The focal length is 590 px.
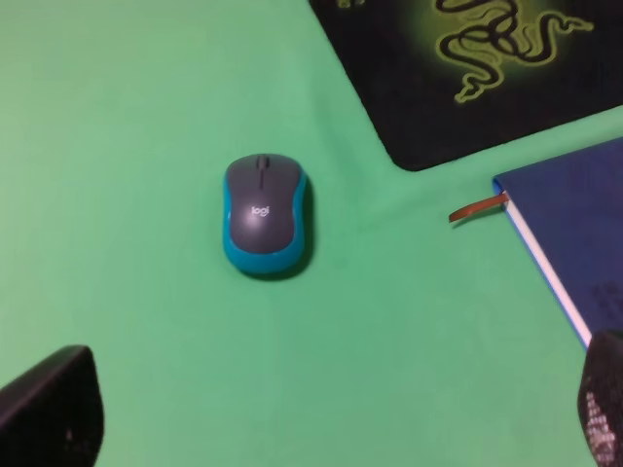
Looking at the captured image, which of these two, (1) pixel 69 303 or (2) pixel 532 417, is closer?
(2) pixel 532 417

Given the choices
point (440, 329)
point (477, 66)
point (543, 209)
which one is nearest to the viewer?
point (440, 329)

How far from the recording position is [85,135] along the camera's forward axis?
1.527ft

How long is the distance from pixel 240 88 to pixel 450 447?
31.4 cm

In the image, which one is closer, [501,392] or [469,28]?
[501,392]

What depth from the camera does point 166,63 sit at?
1.650 feet

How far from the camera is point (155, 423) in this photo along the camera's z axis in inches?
14.17

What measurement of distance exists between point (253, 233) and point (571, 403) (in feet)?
0.734

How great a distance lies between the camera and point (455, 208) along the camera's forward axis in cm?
43.2

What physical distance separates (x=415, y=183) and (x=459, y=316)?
4.22 inches

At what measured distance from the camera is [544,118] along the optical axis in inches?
18.58

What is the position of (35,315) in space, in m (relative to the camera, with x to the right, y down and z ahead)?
(-0.181, 0.056, 0.393)

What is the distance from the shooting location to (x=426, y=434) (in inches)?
14.06

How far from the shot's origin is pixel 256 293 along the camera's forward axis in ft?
1.313

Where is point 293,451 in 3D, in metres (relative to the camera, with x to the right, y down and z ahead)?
(-0.011, 0.131, 0.352)

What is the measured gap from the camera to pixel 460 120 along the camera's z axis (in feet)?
1.544

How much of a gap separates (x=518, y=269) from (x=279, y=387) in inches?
7.12

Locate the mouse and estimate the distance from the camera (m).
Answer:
[266, 213], 0.386 m
